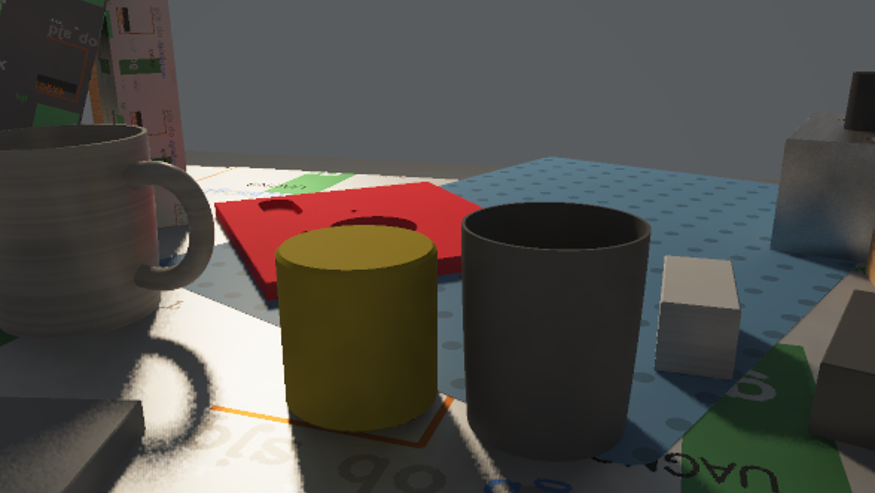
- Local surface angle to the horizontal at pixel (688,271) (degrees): 0
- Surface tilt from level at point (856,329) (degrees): 0
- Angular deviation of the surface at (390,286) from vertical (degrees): 0
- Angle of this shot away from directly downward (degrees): 73
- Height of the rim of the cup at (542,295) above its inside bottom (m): 0.058
